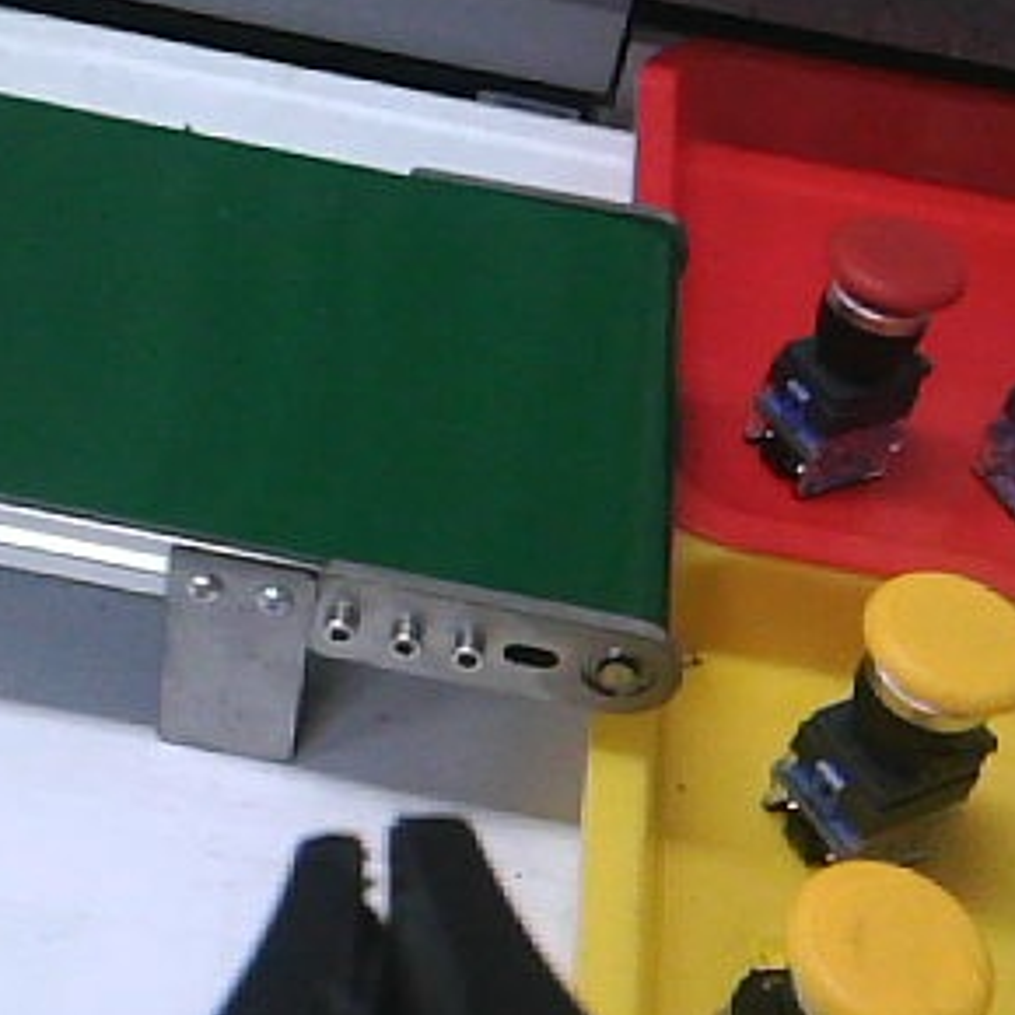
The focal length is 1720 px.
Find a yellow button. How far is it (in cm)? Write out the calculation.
Location: (890, 967)
Opposite edges: (796, 983), (977, 931)
Apparent size = √((977 − 796)² + (983 − 931)²) = 188 px
True size ≈ 3.6 cm
Distance from the camera = focal length × true size / apparent size = 1720 × 3.6 / 188 = 32.9 cm
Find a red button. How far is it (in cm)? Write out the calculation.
Location: (897, 267)
Opposite edges: (834, 267), (964, 267)
Apparent size = 964 − 834 = 130 px
True size ≈ 3.5 cm
Distance from the camera = focal length × true size / apparent size = 1720 × 3.5 / 130 = 46.3 cm
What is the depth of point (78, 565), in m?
0.38
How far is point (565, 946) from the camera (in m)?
0.39
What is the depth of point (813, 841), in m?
0.41
